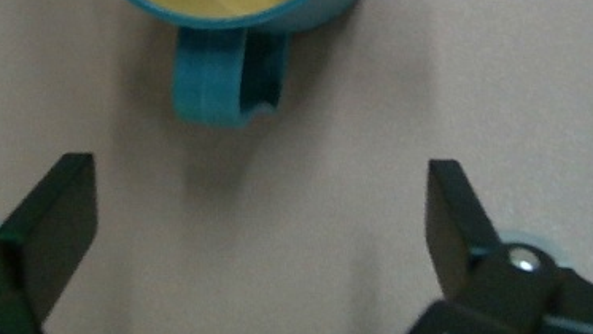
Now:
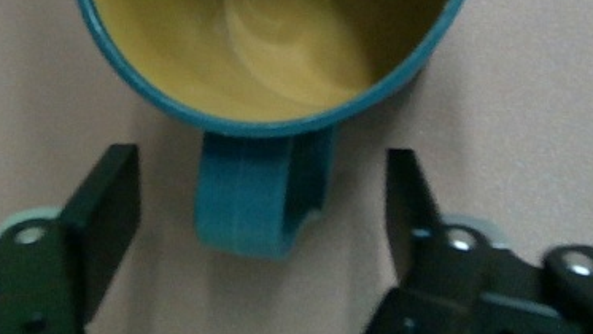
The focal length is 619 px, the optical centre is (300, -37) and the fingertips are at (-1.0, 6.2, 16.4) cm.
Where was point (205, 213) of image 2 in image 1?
[179, 92]
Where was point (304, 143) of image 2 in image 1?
[259, 54]
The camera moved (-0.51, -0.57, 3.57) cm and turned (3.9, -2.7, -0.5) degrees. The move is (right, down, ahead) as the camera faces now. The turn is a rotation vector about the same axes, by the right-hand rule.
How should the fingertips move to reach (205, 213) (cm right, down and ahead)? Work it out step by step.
Match in image 1: (179, 92)
Lens distortion: small
Without the rotation = (179, 92) rotated by (-3.9, 2.7, 0.5) degrees = (206, 134)
Shift in y = 134 - 213 = -79 px
Pixels from centre = 134 - (-37) = 171 px
Depth = (focal length * move down - pixels from centre * move ahead) / shift = (619 * (-0.57) - 171 * 3.57) / (-79) = (-352.83 - 610.47) / (-79) = -963.3 / (-79) = 12.2 cm
Right of the camera = (x - centre x) * depth / focal length = (205 - 300) * 12.2 / 619 = -1.9 cm
Down from the camera = (y - centre y) * depth / focal length = (213 - (-37)) * 12.2 / 619 = 4.9 cm
Offset = (right, down, depth) - fingertips = (-1.9, 4.9, 12.2) - (-1.0, 6.2, 16.4) = (-0.9, -1.3, -4.2) cm
Would the fingertips close on that exact spot? maybe
